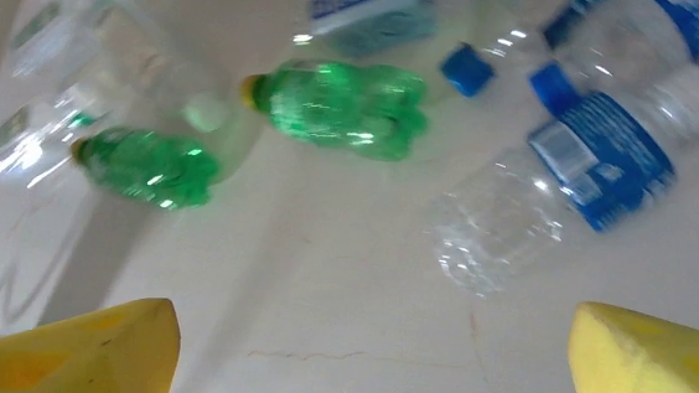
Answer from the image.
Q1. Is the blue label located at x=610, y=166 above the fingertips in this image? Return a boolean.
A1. True

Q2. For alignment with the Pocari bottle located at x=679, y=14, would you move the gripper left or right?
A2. right

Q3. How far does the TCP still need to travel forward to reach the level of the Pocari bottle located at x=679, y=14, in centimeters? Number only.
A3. 17.5

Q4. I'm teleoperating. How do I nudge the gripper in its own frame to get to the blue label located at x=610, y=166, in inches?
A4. right: 4.4, down: 1.4, forward: 5.2

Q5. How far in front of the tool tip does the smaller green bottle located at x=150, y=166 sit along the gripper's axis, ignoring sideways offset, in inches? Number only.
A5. 10.5

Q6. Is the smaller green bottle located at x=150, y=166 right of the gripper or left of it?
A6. left

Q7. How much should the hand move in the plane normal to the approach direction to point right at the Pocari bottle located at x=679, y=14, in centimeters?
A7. right: 15.1, up: 2.6

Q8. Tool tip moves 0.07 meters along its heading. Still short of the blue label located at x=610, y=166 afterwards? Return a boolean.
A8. True

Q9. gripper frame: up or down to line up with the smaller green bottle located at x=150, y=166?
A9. down

